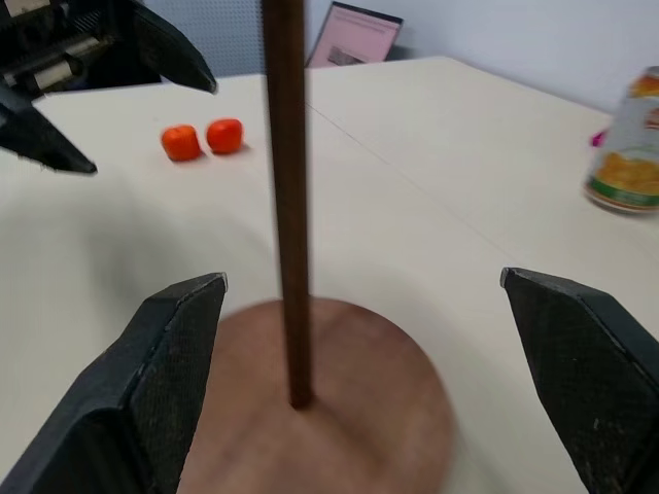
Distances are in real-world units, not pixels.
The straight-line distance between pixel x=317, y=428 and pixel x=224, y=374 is 5.5 centimeters.
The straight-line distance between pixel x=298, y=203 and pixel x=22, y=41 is 17.7 centimeters.
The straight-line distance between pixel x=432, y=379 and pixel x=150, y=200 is 29.1 centimeters.
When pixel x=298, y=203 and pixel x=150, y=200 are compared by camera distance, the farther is pixel x=150, y=200.
